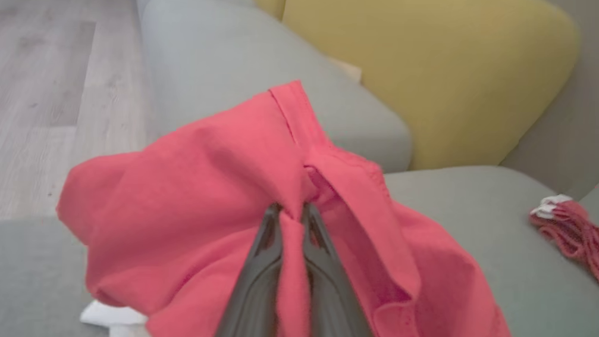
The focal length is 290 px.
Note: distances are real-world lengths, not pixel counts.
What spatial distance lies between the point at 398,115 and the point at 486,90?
0.23 metres

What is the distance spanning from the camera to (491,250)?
14.78 inches

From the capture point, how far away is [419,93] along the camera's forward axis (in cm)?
79.6

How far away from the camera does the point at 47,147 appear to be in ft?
2.75

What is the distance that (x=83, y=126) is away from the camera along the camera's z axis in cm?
96.3

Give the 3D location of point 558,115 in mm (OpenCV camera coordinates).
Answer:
(692, -142, 781)

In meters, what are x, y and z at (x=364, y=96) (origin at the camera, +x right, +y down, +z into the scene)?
(0.180, -0.197, 0.821)

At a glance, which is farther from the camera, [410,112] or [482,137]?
[410,112]

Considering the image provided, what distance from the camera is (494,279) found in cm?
33.4

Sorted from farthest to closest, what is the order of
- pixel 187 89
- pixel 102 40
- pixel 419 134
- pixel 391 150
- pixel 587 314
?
pixel 102 40
pixel 419 134
pixel 391 150
pixel 187 89
pixel 587 314

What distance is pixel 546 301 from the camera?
329 mm

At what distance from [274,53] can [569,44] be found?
71.3 centimetres

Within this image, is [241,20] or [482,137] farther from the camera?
[241,20]

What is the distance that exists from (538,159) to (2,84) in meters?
1.84

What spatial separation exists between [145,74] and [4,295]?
1377 mm

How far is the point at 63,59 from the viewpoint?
130.0cm

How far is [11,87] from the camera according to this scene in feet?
3.38

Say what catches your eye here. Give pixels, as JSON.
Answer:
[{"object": "garment", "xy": [195, 197]}]
